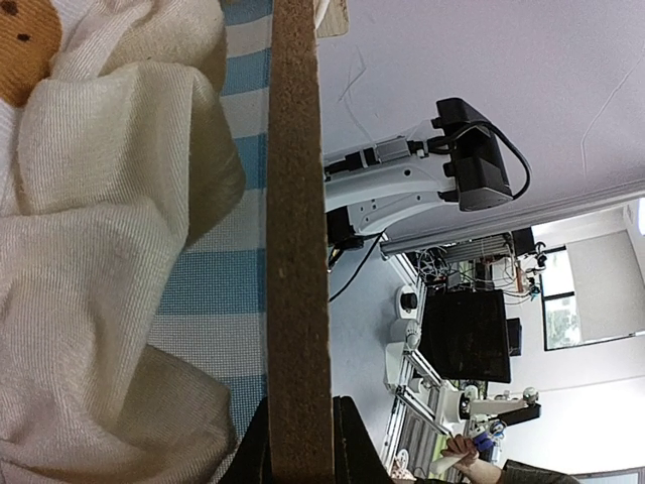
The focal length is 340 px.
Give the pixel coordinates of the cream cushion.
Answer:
[100,253]

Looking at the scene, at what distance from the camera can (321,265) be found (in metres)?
0.07

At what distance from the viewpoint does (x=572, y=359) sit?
10.451ft

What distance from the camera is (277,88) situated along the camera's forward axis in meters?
0.08

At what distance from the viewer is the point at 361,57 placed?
0.55 m

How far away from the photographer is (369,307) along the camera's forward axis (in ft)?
2.63

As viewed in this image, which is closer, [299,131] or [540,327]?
[299,131]

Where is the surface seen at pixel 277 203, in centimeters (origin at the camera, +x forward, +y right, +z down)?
(7.0, -0.7, -0.7)

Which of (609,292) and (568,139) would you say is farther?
(609,292)

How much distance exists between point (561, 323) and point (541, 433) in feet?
4.56

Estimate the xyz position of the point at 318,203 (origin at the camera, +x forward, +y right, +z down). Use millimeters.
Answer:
(72, 1, -7)

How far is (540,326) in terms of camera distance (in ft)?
11.78

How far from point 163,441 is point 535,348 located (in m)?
4.64

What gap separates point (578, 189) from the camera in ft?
1.96

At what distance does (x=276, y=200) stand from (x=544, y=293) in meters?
4.79

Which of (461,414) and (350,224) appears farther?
(461,414)

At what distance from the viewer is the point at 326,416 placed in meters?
0.06

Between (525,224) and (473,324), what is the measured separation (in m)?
1.07
